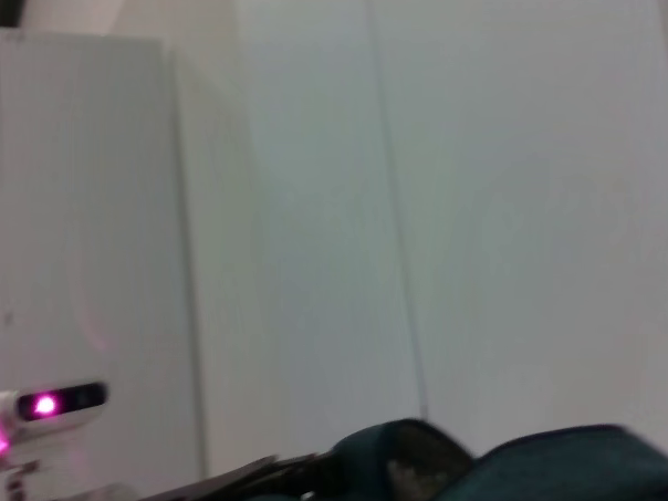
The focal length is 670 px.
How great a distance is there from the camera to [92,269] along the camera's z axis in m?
1.527

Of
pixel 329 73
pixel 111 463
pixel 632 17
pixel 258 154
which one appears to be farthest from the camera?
pixel 111 463

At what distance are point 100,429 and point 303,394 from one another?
0.604m

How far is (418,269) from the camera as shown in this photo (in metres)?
0.851

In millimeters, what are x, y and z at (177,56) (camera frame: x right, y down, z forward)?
(-380, -472, 1646)

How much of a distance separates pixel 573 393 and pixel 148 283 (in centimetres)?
112.7

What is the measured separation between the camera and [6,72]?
151.7 cm

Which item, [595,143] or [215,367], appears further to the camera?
[215,367]

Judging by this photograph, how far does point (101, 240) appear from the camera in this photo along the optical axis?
1.543 metres

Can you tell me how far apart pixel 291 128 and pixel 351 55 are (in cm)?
19.7

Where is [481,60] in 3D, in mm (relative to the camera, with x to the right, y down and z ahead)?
(163, -210, 739)

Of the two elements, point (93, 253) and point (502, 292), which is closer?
point (502, 292)

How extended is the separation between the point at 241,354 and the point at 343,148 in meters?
0.592

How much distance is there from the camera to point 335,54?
983 millimetres

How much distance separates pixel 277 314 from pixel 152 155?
629 millimetres

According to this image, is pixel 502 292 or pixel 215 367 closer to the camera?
pixel 502 292

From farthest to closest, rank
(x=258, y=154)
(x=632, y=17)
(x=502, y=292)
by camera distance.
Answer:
(x=258, y=154) → (x=502, y=292) → (x=632, y=17)

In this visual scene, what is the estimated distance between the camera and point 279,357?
122.9 centimetres

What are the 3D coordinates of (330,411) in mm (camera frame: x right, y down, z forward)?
(-6, 254, 1054)

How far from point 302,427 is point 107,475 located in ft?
1.923

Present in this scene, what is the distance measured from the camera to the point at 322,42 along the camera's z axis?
1010mm

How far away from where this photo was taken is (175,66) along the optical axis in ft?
5.439

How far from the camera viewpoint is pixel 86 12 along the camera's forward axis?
2.398 metres
